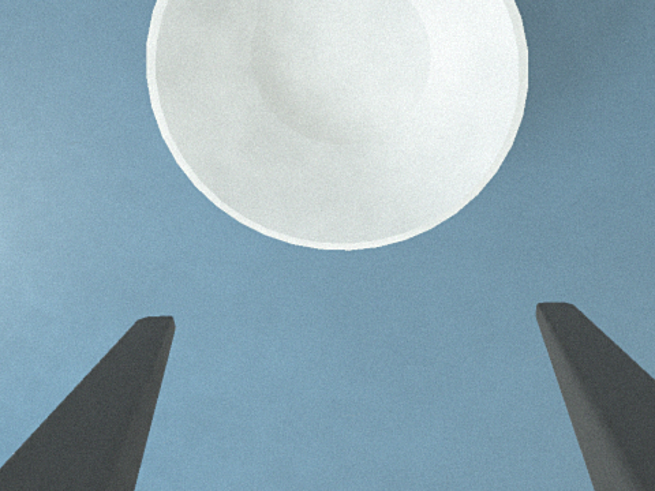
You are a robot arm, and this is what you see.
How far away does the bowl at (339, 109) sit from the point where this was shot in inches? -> 10.0 in.
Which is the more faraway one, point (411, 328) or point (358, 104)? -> Point (411, 328).
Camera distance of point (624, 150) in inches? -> 10.2 in.
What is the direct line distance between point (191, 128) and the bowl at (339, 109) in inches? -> 2.2 in.
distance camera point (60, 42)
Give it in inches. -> 9.8 in.
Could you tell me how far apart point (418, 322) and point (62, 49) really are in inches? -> 7.7 in.
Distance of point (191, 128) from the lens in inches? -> 9.3 in.
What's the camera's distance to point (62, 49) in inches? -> 9.9 in.
